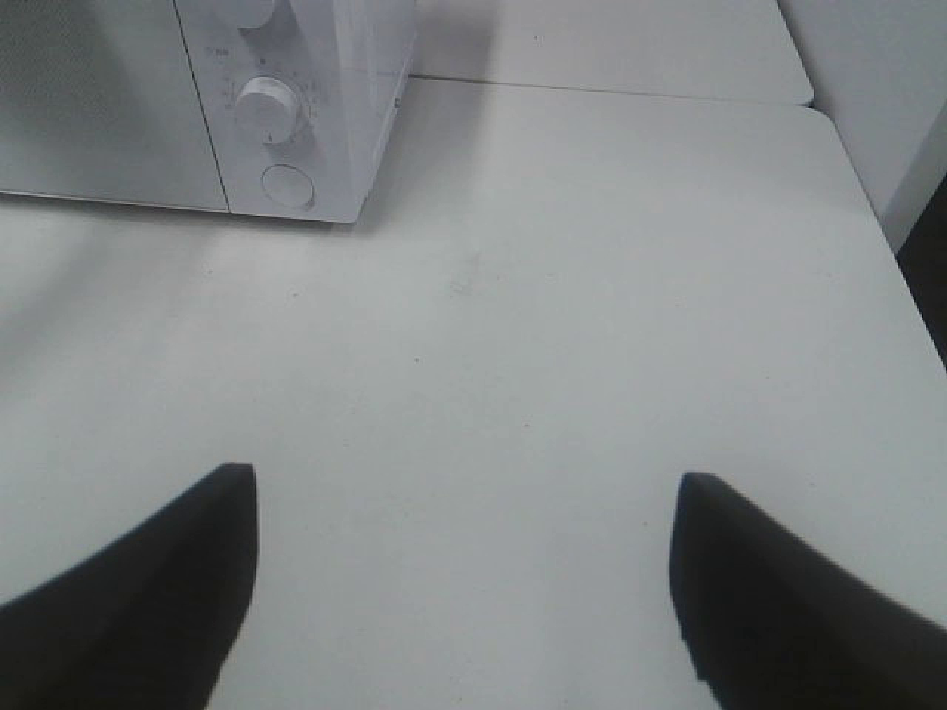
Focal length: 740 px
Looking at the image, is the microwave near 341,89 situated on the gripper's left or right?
The microwave near 341,89? left.
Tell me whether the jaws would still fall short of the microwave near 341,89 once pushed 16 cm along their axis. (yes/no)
yes
